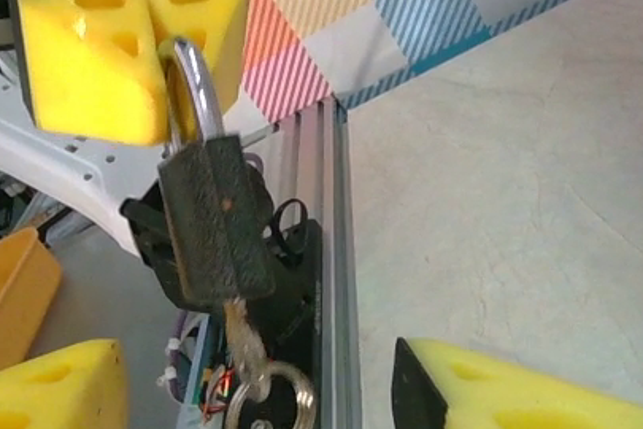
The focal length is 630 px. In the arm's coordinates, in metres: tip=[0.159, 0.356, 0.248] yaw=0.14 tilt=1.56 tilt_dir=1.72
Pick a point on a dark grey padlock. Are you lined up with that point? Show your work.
Dark grey padlock: at (213, 216)
Where the gripper would land if lowered straight down: below the picture
Gap right in the picture: about 0.000 m
Gap up in the picture: about 0.023 m
Picture right, in the arm's axes = (cos(yaw), sin(yaw)) = (cos(0.14), sin(0.14)) = (0.990, 0.140)
Picture up, in the arm's axes = (-sin(yaw), cos(yaw)) = (-0.140, 0.990)
Move = gap right * picture right + gap up * picture up = 0.000 * (0.990, 0.140) + 0.023 * (-0.140, 0.990) = (-0.003, 0.023) m
Goal = tip + move = (0.159, 0.356) + (-0.003, 0.023) = (0.156, 0.379) m
Distance to move = sqrt((-0.003)^2 + 0.023^2) = 0.023 m
Lined up (within 0.02 m)? 0.023 >= 0.02, so no
